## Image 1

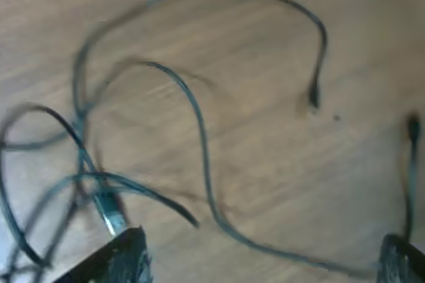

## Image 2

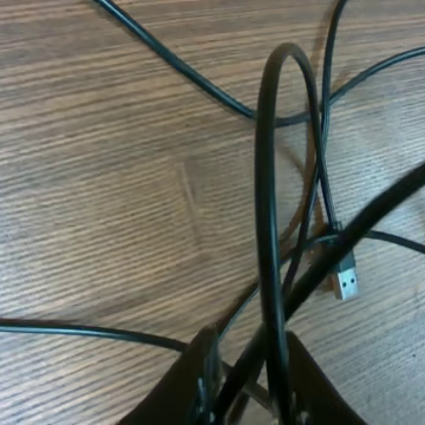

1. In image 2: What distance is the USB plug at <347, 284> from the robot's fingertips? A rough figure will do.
9 centimeters, roughly.
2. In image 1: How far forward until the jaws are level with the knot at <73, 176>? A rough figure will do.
Close to 17 centimeters.
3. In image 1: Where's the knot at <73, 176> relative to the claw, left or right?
I'd say left.
